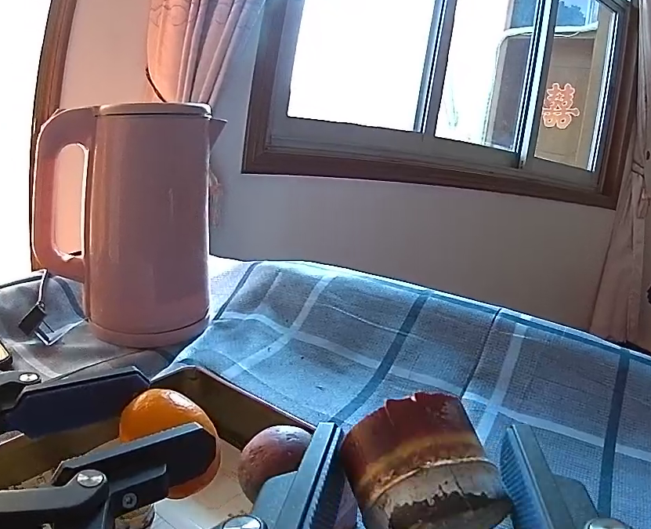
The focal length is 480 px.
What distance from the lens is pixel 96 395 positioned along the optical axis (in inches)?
6.20

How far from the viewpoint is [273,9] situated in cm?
112.2

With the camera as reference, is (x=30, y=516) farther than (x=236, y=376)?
No

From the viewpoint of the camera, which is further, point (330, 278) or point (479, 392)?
point (330, 278)

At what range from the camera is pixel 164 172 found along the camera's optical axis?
0.427 meters

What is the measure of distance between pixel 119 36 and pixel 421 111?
3.171 feet

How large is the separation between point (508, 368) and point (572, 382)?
0.059 m

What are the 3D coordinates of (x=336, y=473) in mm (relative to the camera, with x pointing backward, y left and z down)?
(-105, -1, 48)

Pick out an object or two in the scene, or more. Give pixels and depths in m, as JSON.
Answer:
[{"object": "brown banded chunk", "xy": [424, 485], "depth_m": 0.087}, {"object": "dark round fruit", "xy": [276, 456], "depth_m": 0.237}]

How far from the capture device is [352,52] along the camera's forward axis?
1.364 metres

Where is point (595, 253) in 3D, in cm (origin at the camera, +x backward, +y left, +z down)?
(-209.3, -131.1, -7.6)

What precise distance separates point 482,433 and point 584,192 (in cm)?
195.6

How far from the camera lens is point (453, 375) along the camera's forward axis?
400mm

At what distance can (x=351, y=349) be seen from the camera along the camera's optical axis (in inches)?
17.39

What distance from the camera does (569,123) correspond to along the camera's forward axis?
196.6 centimetres

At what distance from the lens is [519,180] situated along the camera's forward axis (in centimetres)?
170.4

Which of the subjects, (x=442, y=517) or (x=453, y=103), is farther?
(x=453, y=103)

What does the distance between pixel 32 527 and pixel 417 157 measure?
154.2 cm
